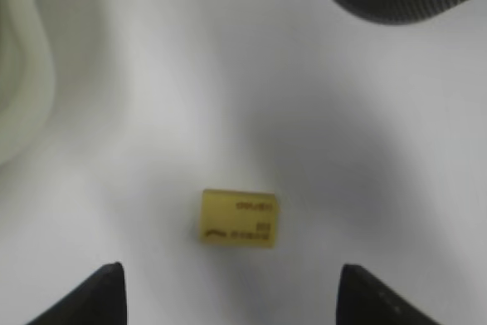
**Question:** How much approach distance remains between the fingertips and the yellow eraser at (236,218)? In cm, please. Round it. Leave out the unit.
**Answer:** 5

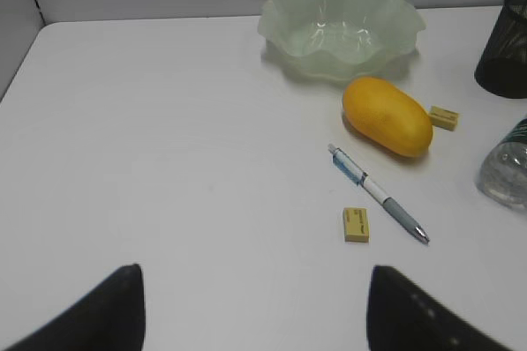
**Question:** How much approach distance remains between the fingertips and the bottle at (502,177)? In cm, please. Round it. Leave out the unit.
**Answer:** 30

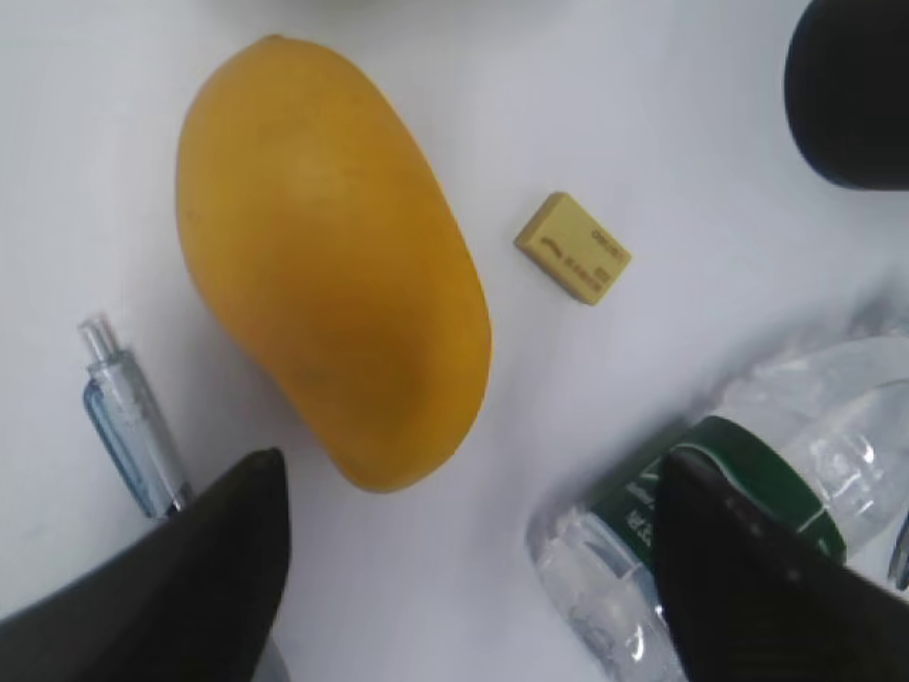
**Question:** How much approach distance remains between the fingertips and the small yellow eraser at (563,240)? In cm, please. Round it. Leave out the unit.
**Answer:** 11

